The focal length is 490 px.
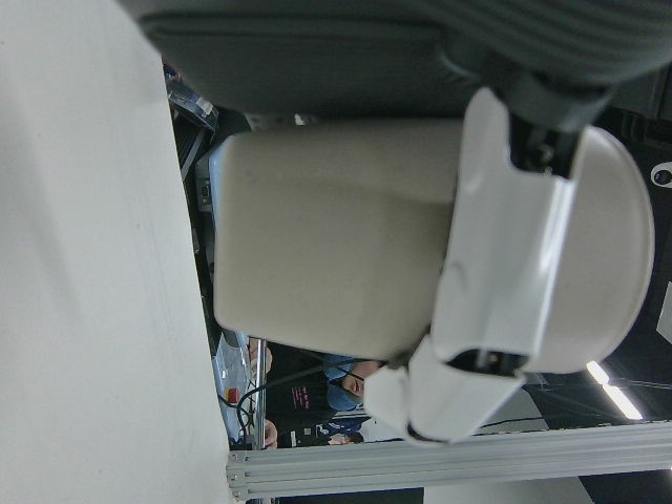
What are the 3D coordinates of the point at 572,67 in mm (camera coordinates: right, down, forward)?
(29, -23, 61)

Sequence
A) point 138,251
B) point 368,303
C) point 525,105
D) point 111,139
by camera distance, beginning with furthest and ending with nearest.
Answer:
point 138,251 → point 111,139 → point 368,303 → point 525,105

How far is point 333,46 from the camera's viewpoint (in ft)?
0.26

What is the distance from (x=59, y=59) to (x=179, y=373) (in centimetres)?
30.9

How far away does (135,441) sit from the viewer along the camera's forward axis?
37.5 cm

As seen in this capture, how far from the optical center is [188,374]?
1.705 feet

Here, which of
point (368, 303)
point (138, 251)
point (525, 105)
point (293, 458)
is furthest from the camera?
point (293, 458)

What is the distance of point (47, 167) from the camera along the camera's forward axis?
0.905ft

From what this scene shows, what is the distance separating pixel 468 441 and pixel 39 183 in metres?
0.64

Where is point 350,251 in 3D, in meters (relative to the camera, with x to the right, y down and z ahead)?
(0.002, 0.000, 0.097)

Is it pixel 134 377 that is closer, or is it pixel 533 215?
pixel 533 215

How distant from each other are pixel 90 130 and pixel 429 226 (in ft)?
1.01

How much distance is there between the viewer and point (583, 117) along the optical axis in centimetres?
6.9

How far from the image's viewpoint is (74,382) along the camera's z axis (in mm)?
291

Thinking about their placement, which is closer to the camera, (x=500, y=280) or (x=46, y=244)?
(x=500, y=280)

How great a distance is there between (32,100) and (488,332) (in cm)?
28.3

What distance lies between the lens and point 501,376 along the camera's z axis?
8.5 cm

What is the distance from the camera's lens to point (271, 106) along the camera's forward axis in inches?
3.70

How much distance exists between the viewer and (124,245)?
0.38m

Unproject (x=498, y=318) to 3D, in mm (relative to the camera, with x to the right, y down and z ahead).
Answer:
(26, 11, 79)

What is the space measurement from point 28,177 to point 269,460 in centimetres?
53.6

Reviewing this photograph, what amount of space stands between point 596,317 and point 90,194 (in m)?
0.32
